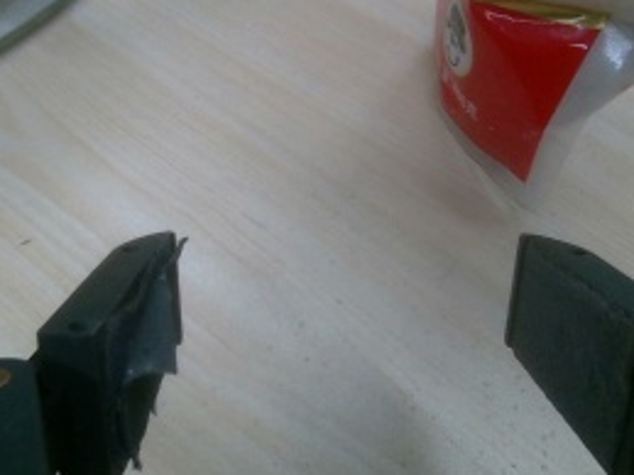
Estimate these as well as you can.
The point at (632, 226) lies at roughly 17.6 centimeters from the camera.
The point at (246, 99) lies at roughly 18.8 centimeters from the camera.
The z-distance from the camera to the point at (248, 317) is 14.9 centimeters.
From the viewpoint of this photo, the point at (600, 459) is 7.8 centimeters away.
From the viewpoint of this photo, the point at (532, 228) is 17.2 centimeters away.
